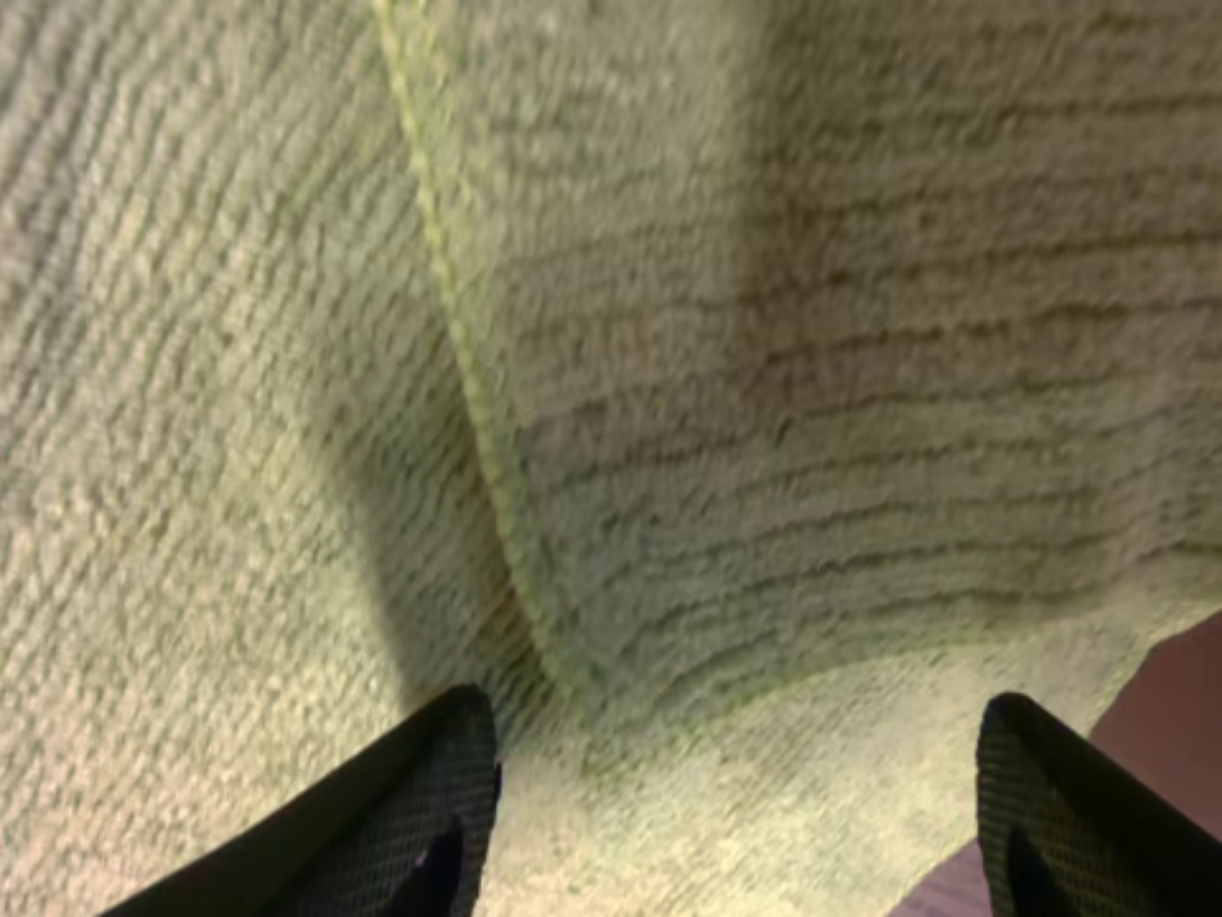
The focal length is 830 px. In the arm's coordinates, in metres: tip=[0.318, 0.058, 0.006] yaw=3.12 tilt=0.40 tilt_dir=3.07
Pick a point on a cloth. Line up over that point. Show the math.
Cloth: at (668, 365)
Spot straight below the gripper: (698, 703)
Gap right in the image ≈ -0.003 m
Gap up in the image ≈ 0.044 m
Image right, in the arm's axes = (cos(yaw), sin(yaw)) = (cos(3.12), sin(3.12)) = (-1.000, 0.022)
Image up, in the arm's axes = (-sin(yaw), cos(yaw)) = (-0.022, -1.000)
Move = gap right × image right + gap up × image up = -0.003 × (-1.000, 0.022) + 0.044 × (-0.022, -1.000) = (0.002, -0.044) m
Goal = tip + move = (0.318, 0.058) + (0.002, -0.044) = (0.320, 0.014) m
Length of the move = √(0.002² + (-0.044)²) = 0.044 m
Lined up already (within 0.02 m)? 0.044 ≥ 0.02, so no
